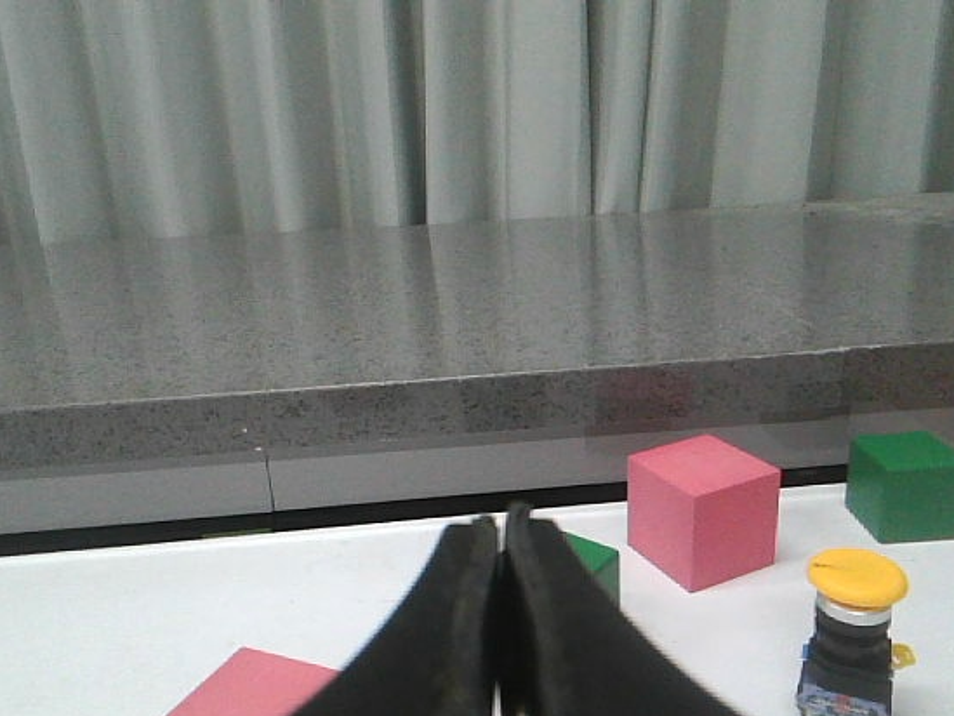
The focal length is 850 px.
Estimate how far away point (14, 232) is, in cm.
111.2
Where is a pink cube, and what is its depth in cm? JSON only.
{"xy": [702, 496], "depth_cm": 45.0}
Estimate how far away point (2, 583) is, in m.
0.513
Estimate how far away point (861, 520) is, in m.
0.525
